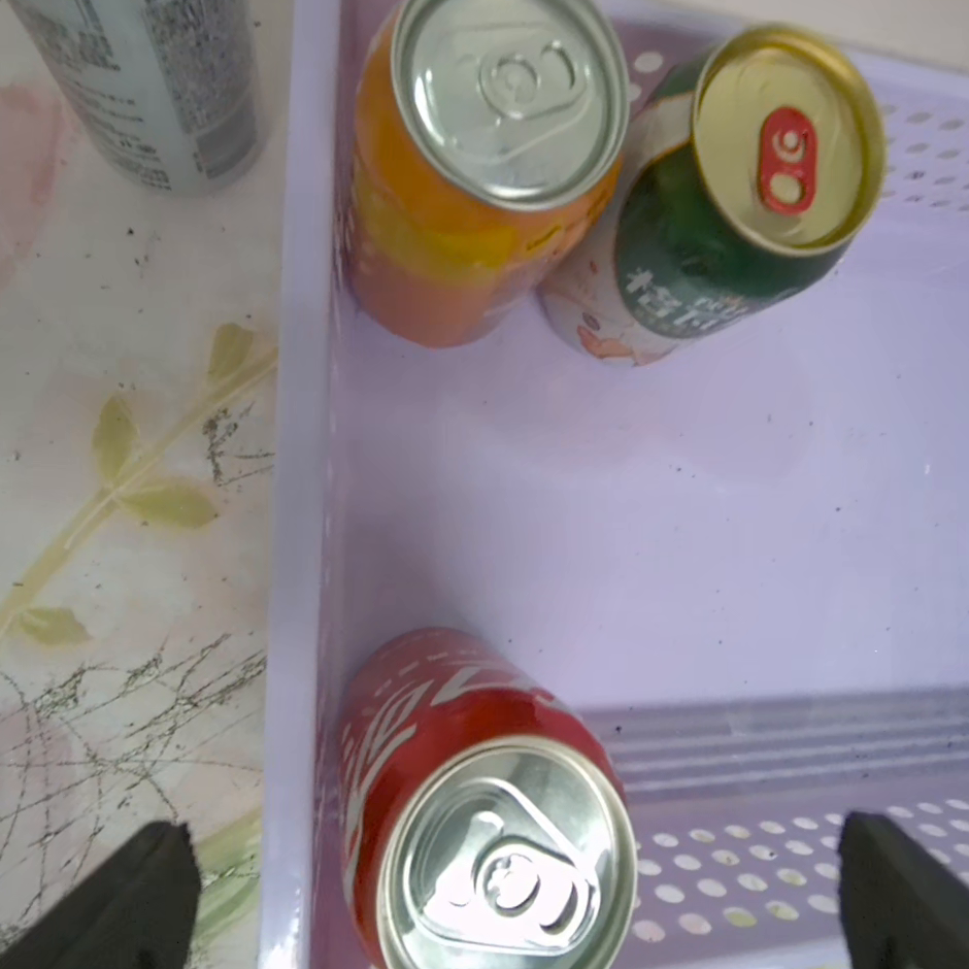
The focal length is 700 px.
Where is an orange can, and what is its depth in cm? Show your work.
Pixel: (497, 84)
Edges: (355, 127), (614, 183)
Span in the image = √((614 − 355)² + (183 − 127)²) = 265 px
Actual span ≈ 6.0 cm
Distance = focal length × actual span / span in the image = 700 × 6.0 / 265 = 15.8 cm
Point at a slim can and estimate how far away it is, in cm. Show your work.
Pixel: (490, 848)
Edges: (343, 838), (630, 824)
Span in the image = √((630 − 343)² + (838 − 824)²) = 287 px
Actual span ≈ 6.0 cm
Distance = focal length × actual span / span in the image = 700 × 6.0 / 287 = 14.6 cm
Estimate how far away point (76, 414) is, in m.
0.229
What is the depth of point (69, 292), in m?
0.231
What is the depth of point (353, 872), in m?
0.142
